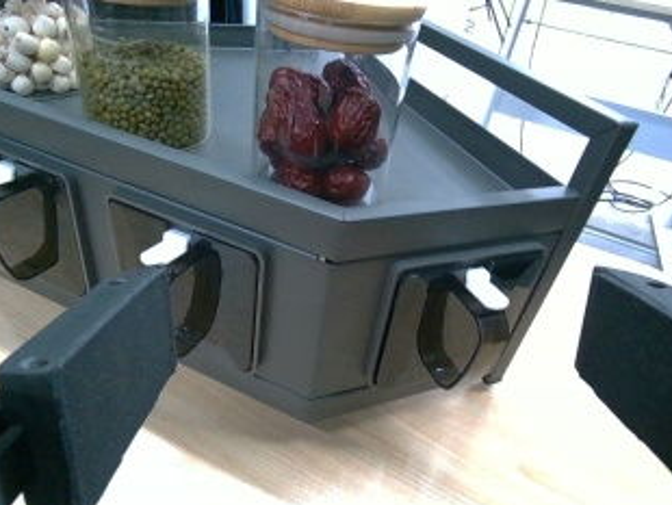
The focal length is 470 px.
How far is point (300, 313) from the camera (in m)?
0.21
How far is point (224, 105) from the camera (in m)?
0.30
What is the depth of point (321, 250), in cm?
18.6
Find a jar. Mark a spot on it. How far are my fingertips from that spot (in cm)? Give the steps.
Where the fingertips would meet: at (369, 286), depth: about 11.2 cm
Jar: at (332, 44), depth: about 16.6 cm
Ahead = object depth - fingertip depth = 16.6 - 11.2 = 5.4 cm
Right of the fingertips: about -0.9 cm
Down from the fingertips: about -8.3 cm
Distance = sqrt(ahead^2 + right^2 + down^2) = sqrt(5.4^2 + (-0.9)^2 + (-8.3)^2) = 9.9 cm
